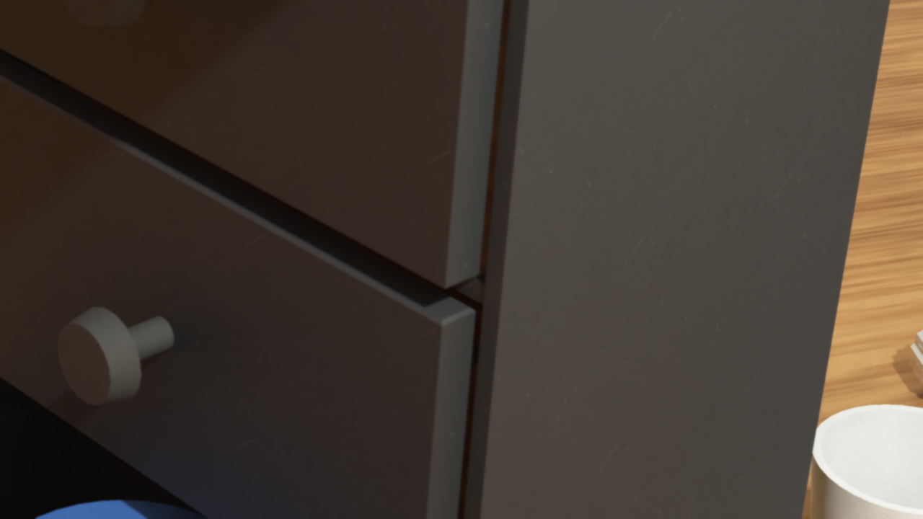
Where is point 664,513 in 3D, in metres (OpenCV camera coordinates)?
(0.059, 0.073, 0.685)

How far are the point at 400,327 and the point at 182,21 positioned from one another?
10.2 centimetres

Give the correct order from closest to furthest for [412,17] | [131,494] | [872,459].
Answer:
[412,17] < [131,494] < [872,459]

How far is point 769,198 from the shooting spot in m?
0.660

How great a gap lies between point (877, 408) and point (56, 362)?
0.297m

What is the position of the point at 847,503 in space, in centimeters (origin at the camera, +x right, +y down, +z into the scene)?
(12.9, 8.2, 79.4)

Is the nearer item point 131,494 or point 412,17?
point 412,17

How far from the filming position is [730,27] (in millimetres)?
614

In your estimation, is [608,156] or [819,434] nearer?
[608,156]

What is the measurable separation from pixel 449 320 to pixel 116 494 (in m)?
0.244

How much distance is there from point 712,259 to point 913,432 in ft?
0.727

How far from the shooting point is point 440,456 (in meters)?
0.608

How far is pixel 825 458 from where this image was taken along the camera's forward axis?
2.719ft

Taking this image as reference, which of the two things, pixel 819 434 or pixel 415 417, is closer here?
pixel 415 417

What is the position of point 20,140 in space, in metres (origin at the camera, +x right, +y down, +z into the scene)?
(-0.130, -0.035, 0.697)

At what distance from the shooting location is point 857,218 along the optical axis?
1.165m

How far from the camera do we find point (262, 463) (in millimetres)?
658

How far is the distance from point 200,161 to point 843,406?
0.429m

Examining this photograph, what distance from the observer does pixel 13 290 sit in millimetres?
725

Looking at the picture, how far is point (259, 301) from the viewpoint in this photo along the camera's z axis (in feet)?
2.091

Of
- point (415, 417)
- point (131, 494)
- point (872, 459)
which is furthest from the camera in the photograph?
point (872, 459)

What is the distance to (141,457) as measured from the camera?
70.1 centimetres

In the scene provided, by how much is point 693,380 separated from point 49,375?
19.9 cm
